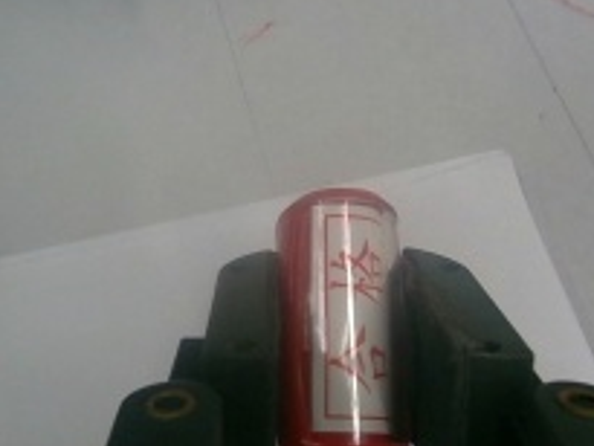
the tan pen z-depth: can't see any tan pen
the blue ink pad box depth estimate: not visible
